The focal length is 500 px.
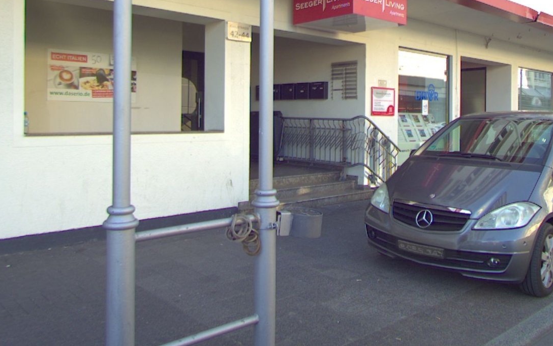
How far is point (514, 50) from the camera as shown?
1264cm

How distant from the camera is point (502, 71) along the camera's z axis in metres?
12.9

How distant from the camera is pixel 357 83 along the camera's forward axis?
8.99 meters

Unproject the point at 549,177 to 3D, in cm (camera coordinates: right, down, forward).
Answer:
(245, 4, 449)

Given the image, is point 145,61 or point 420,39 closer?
point 145,61

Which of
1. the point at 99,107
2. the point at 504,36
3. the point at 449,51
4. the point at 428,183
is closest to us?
the point at 428,183

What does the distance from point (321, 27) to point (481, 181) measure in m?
4.30

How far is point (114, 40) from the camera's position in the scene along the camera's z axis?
311 inches

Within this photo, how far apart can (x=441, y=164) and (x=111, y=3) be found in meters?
4.25

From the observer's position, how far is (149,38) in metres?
8.27

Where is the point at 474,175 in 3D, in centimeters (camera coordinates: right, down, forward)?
(182, 2, 461)

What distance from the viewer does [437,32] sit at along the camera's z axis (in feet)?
33.7

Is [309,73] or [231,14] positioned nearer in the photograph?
[231,14]

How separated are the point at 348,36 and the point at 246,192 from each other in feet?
10.6

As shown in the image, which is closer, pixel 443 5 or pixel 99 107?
pixel 99 107

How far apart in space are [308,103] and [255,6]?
320 cm

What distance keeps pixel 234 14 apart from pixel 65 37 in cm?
261

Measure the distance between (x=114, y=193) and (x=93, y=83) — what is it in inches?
96.7

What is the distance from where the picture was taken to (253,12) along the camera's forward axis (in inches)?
280

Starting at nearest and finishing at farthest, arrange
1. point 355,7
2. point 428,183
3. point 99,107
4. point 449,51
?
point 428,183 → point 355,7 → point 99,107 → point 449,51

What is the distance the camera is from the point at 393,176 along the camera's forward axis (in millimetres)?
5197

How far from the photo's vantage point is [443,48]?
34.2ft

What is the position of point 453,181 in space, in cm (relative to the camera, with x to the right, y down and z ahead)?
(163, 8, 464)
